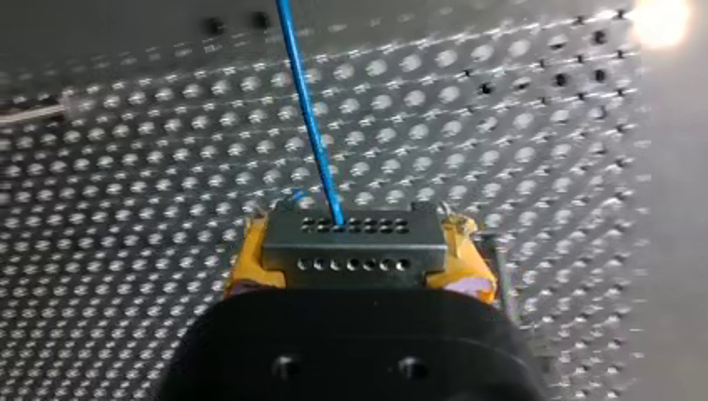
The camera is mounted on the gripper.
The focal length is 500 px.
Query: What is the distance between the camera and the connector near (338, 214)?
(A) 8.9 cm (B) 12.5 cm
Result: (B)
Query: Which is more close to camera, the point at (647, 77) or the perforated worktop near (126, 251)?
(A) the point at (647, 77) (B) the perforated worktop near (126, 251)
Result: (A)
Query: I need to know which is nearer the camera, the point at (328, 47) or the point at (119, 350).
(A) the point at (119, 350) (B) the point at (328, 47)
Result: (B)
Query: If you measured from the camera, would the point at (187, 288) or the point at (658, 196) be closer?
(A) the point at (658, 196) (B) the point at (187, 288)
Result: (A)
Query: How far off is the point at (545, 249) from whoever took this picture?
(A) 65.0 cm (B) 31.4 cm (C) 134.7 cm
Result: (B)
